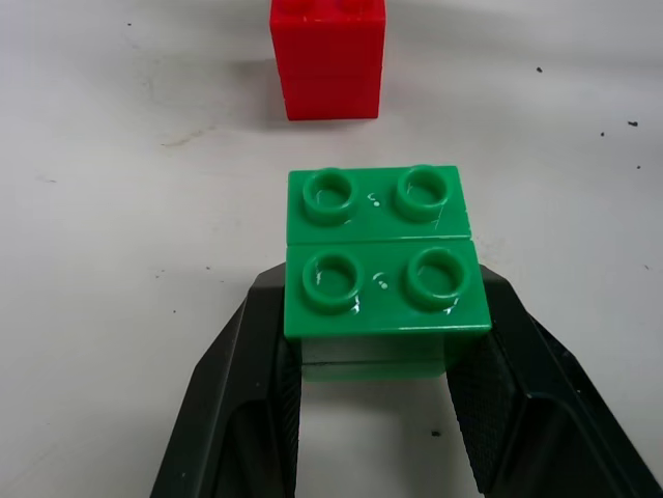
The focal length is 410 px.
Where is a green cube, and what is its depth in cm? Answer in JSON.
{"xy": [385, 296], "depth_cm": 6.9}
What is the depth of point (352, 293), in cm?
6.6
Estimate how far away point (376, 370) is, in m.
0.087
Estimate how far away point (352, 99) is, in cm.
12.5
